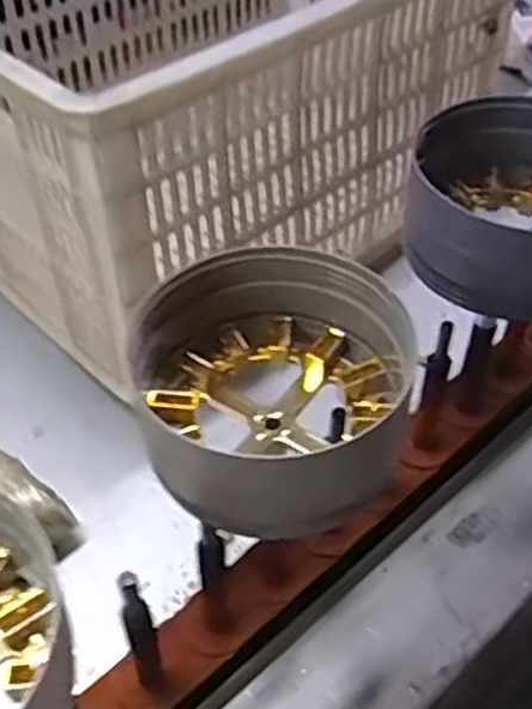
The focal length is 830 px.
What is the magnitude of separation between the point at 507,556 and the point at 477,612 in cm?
5.6

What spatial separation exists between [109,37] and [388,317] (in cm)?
54.0

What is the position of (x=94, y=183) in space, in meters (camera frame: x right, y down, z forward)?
(-0.109, -0.108, 0.523)

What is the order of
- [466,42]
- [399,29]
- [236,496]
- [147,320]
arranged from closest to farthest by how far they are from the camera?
1. [236,496]
2. [147,320]
3. [399,29]
4. [466,42]

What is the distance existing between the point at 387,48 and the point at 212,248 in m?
0.227

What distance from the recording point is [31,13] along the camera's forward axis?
0.738 m

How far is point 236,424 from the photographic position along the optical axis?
0.436 m

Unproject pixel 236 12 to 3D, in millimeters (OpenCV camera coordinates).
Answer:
(-33, -388, 937)

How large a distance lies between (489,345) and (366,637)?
0.231 meters

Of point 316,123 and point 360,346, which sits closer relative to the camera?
point 360,346

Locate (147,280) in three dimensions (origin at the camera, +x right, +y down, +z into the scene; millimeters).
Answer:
(-83, -52, 582)

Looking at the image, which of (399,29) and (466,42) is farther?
(466,42)

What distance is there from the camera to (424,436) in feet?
2.072

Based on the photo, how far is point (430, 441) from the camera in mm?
635

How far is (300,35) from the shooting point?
0.587m

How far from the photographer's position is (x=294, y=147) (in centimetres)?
65.1

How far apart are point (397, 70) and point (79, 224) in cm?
31.4

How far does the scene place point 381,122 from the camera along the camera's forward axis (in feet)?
2.368

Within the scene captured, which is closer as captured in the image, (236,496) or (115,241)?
(236,496)

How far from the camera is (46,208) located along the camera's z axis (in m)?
0.601

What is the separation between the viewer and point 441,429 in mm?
645

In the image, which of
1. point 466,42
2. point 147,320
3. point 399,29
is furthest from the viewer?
point 466,42

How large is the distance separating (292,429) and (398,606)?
20.4 cm
